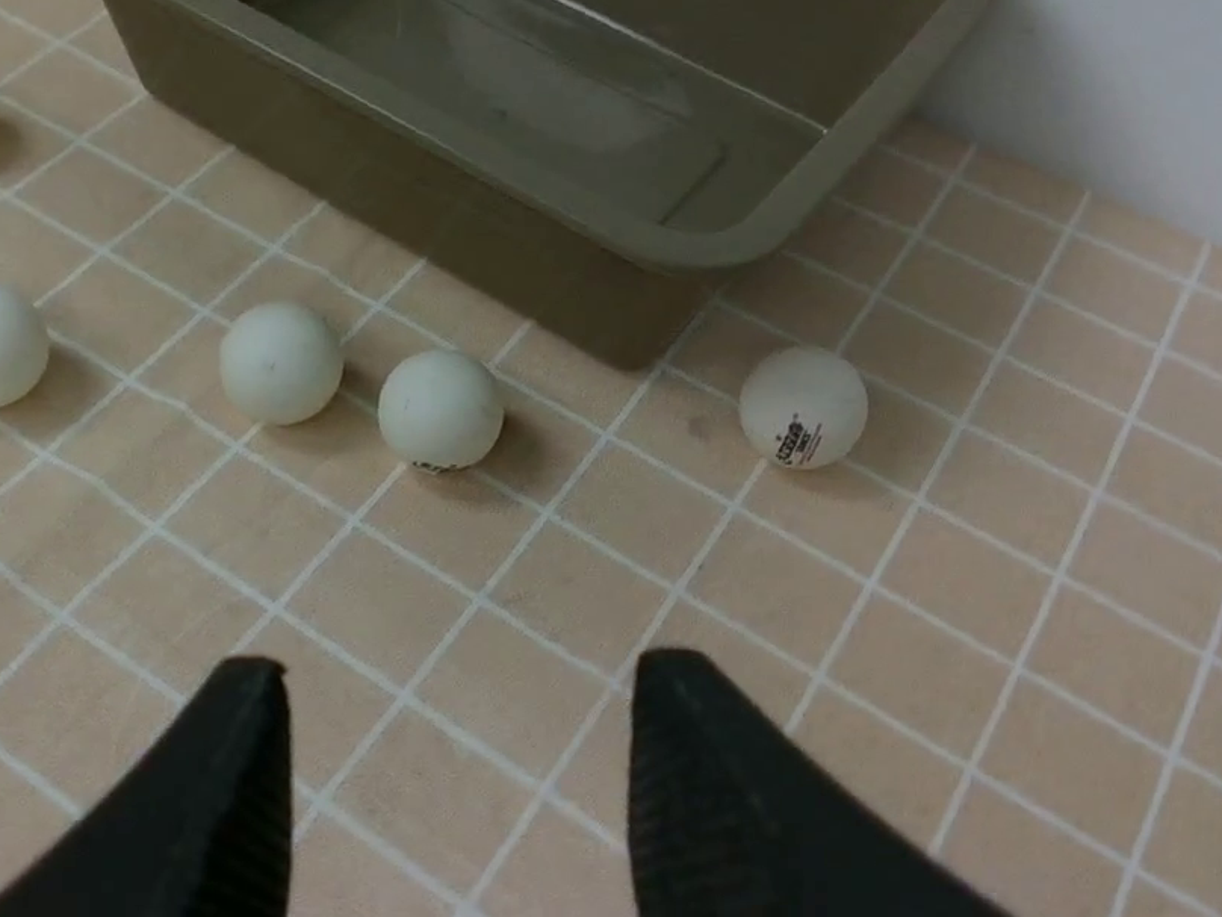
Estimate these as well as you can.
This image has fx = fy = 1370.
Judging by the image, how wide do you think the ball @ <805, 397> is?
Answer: That'd be about 1.5 inches.
